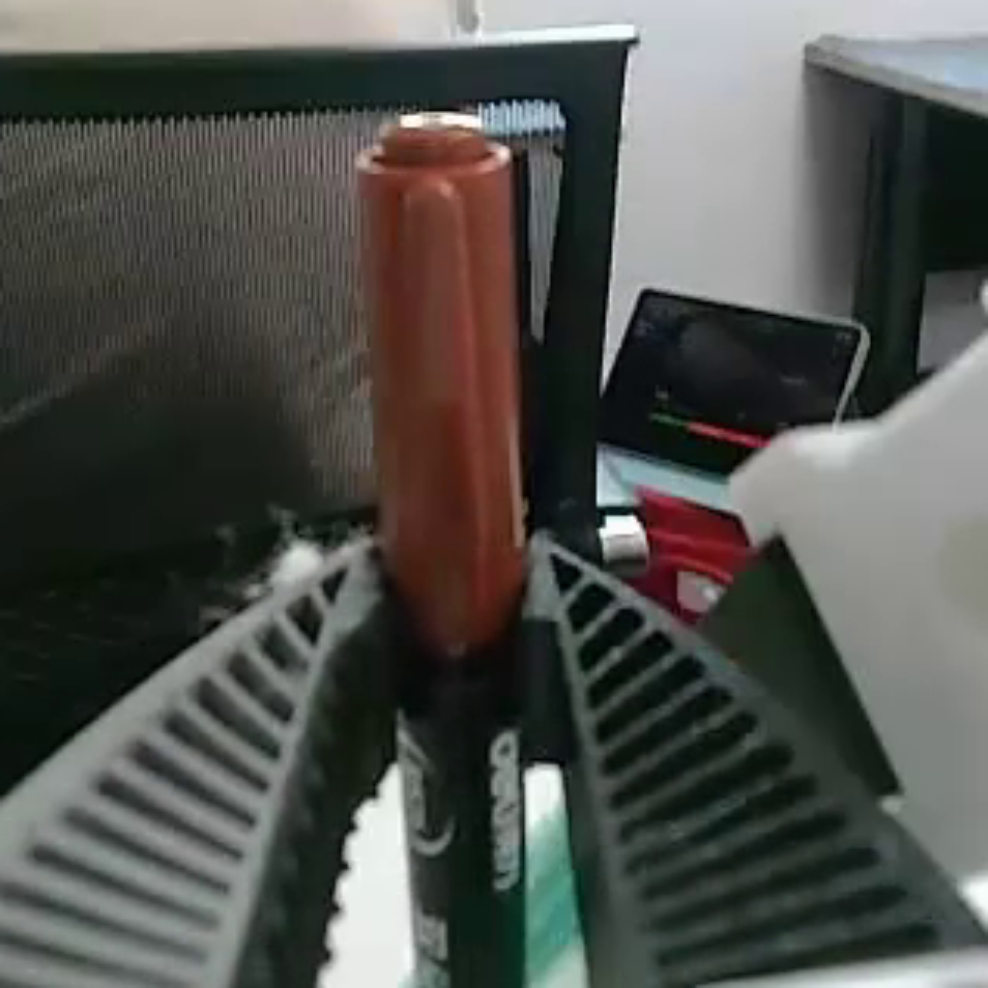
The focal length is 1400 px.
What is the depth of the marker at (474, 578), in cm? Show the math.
Actual size ≈ 1.2 cm
Endpoints: (390, 582), (523, 576)
Apparent size = √((523 - 390)² + (582 - 576)²) = 133 px
Distance from the camera = focal length · actual size / apparent size = 1400 · 1.2 / 133 = 12.6 cm
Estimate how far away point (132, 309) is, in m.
0.723
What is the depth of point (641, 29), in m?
2.270
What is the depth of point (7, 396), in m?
0.744
